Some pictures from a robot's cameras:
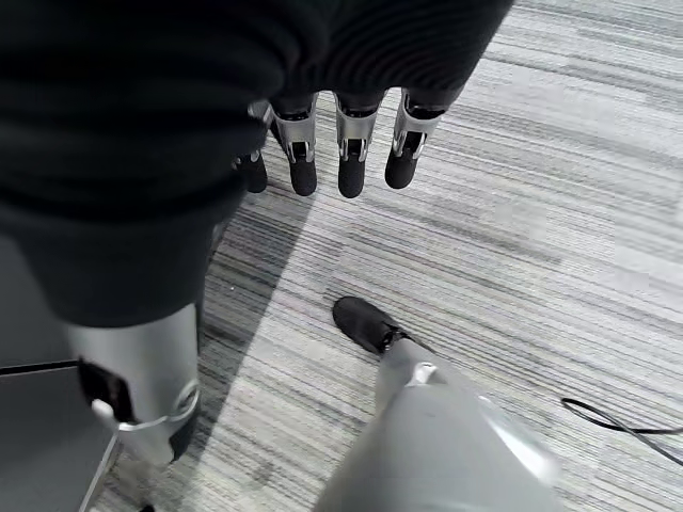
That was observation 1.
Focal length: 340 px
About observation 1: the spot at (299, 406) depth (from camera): 57.8 centimeters
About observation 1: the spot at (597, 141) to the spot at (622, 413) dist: 43.2 centimeters
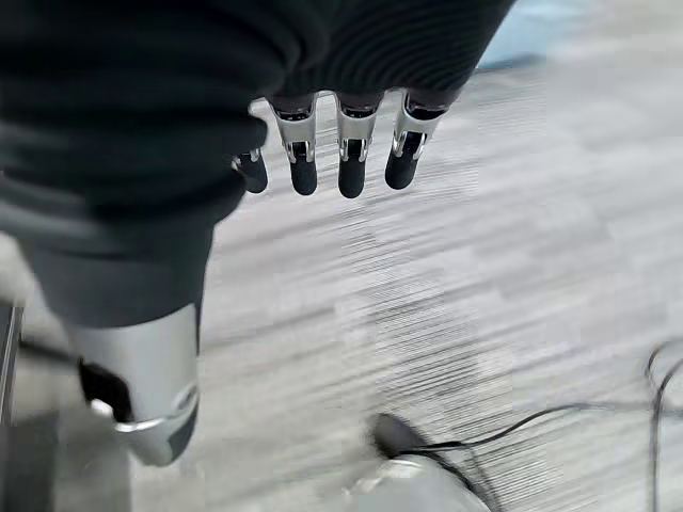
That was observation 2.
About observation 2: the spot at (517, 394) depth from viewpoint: 60.3 centimeters
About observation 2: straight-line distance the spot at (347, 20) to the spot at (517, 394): 68.5 centimeters
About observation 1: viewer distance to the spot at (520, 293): 54.8 centimeters
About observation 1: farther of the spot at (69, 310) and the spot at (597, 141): the spot at (597, 141)
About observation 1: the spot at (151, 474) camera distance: 60.2 centimeters
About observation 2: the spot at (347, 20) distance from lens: 6.6 centimeters
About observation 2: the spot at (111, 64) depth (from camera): 4.5 centimeters
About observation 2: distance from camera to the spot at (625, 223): 70.8 centimeters
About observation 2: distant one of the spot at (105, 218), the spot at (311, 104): the spot at (311, 104)
